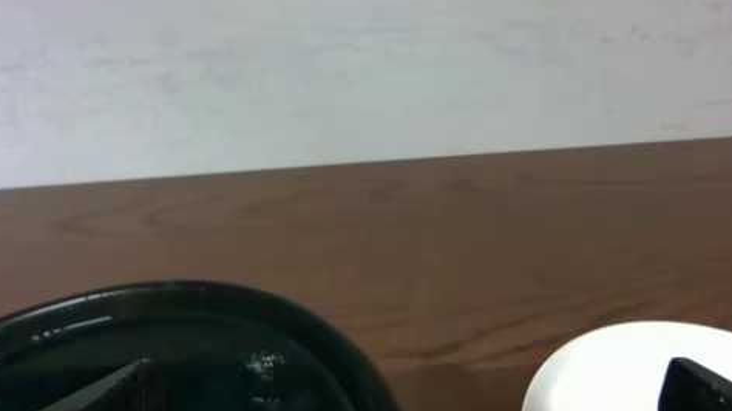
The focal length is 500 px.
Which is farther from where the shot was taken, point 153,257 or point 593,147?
point 593,147

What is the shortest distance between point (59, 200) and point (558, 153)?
0.59 meters

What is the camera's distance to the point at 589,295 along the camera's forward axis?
1.203ft

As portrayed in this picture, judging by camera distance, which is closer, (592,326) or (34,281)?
(592,326)

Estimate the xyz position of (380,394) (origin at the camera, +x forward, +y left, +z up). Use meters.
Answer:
(0.292, -0.009, -0.112)

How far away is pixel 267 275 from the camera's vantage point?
1.423 ft

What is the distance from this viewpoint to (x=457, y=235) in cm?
45.9

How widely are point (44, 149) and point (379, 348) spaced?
0.50 meters

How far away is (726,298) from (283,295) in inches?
13.29

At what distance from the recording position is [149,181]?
0.62 meters

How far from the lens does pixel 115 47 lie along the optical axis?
0.56 metres

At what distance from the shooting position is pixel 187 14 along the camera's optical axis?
0.55 meters

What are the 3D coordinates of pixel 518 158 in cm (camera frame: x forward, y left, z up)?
(59.5, -18.4, 5.7)

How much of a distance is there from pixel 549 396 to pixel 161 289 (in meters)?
0.29

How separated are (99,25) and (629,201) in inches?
22.84

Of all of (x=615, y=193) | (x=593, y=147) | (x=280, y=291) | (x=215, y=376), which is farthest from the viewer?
(x=593, y=147)

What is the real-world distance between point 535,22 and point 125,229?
1.593 feet

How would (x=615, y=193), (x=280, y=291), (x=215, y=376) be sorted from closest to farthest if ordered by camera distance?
(x=215, y=376) → (x=280, y=291) → (x=615, y=193)

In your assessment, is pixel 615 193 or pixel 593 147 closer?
pixel 615 193

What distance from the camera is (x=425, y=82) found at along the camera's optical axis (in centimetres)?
57.6

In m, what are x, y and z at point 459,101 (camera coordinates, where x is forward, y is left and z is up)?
(0.584, -0.110, 0.122)

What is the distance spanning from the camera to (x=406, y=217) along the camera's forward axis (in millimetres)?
497

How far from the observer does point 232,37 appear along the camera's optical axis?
21.94 inches
